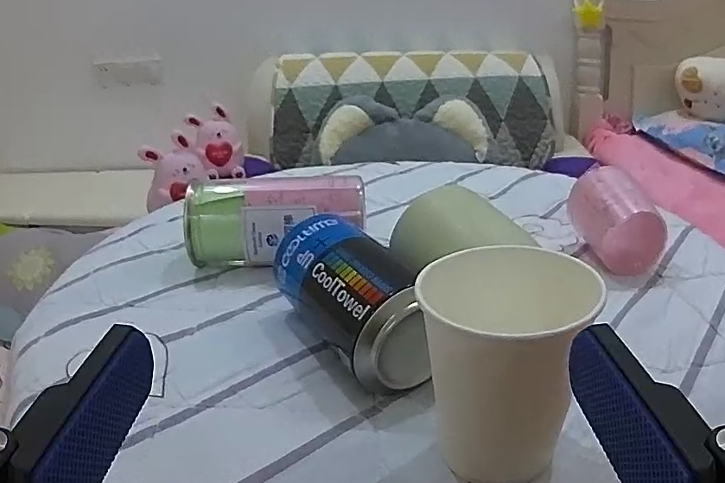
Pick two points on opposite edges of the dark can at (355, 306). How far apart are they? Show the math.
Actual size ≈ 5.5 cm
Endpoints: (323, 335), (404, 265)
Size in the image = sqrt((404 - 323)^2 + (335 - 265)^2) = 107 px
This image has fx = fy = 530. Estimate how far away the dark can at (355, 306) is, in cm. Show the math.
Distance from the camera = focal length * actual size / size in the image = 530 * 5.5 / 107 = 27.2 cm
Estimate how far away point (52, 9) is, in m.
1.415
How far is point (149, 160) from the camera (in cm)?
83.0
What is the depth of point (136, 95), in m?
1.481
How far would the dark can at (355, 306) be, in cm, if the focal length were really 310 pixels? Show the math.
Distance from the camera = focal length * actual size / size in the image = 310 * 5.5 / 107 = 15.9 cm
